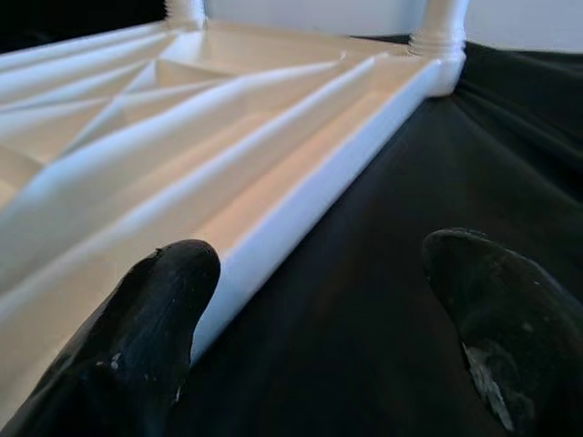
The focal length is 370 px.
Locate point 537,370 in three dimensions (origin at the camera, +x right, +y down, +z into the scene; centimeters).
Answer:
(4.1, 2.6, 6.1)

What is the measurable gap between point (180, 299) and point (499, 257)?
65mm

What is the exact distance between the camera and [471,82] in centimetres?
41.4

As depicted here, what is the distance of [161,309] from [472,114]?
0.37m

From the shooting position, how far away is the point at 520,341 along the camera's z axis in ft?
0.21

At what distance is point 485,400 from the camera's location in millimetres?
75

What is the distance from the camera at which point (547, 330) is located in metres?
0.06

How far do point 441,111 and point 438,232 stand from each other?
305 mm

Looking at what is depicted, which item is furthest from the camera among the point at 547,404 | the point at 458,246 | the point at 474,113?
the point at 474,113

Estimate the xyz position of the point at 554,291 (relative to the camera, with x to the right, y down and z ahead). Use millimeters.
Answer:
(47, 14, 65)

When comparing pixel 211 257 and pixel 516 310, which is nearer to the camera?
pixel 516 310

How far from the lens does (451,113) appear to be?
14.26 inches

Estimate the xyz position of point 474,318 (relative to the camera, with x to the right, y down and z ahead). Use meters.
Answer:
(0.038, 0.022, 0.076)

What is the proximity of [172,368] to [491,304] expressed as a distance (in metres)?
0.06

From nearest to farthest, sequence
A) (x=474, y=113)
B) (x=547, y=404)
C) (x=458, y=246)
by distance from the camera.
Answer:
(x=547, y=404) → (x=458, y=246) → (x=474, y=113)

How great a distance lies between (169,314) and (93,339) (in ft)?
0.04

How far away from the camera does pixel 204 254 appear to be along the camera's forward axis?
9.2 cm

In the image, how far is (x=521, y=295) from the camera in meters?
0.07

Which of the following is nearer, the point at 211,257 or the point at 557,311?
the point at 557,311

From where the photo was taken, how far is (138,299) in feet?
0.22

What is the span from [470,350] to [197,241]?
0.07 meters

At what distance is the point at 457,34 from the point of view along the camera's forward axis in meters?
0.39
